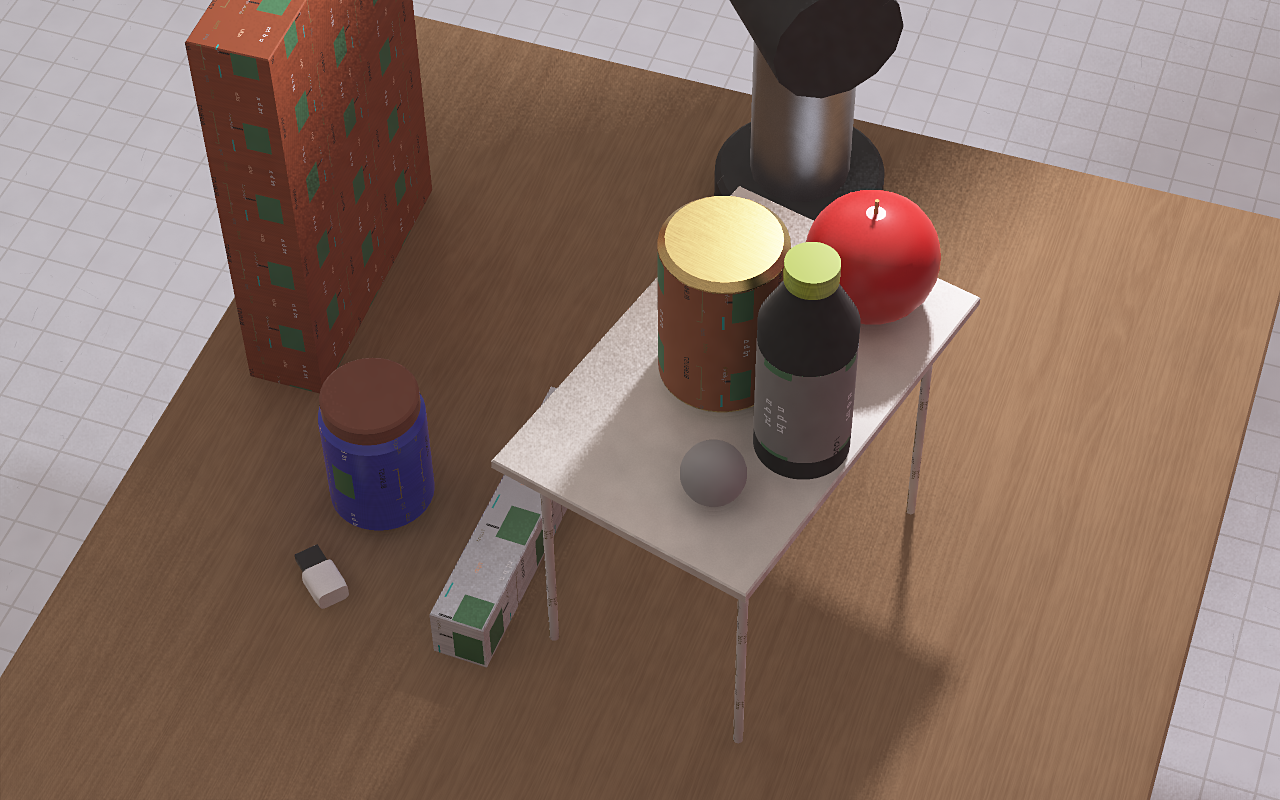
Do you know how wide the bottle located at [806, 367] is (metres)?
About 0.05 m.
